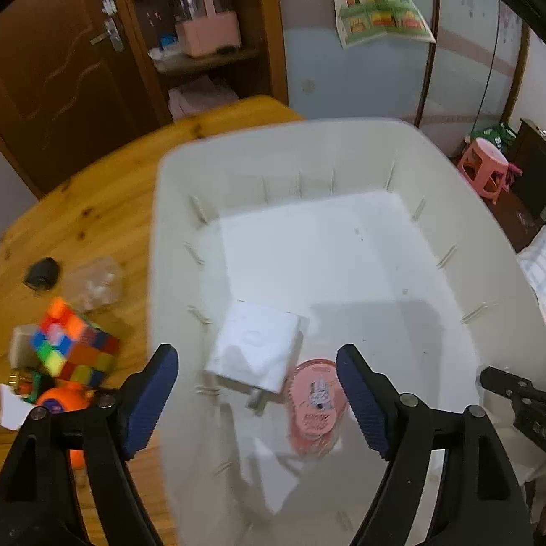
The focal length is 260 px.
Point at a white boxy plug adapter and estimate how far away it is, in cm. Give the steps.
Position in the image: (258, 349)
Edge pixels: (242, 383), (267, 306)
Size in the image = √((267 - 242)² + (383 - 306)²) = 81 px
Actual size ≈ 5.5 cm
Depth = focal length × actual size / size in the image = 260 × 5.5 / 81 = 17.7 cm
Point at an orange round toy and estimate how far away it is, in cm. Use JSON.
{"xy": [57, 399], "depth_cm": 16.0}
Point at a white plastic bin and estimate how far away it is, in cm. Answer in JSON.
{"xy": [170, 252], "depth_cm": 17.4}
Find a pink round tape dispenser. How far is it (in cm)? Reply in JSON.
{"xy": [315, 403], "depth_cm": 15.7}
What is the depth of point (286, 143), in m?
0.213
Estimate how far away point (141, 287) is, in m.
0.245
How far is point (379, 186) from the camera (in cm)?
26.3
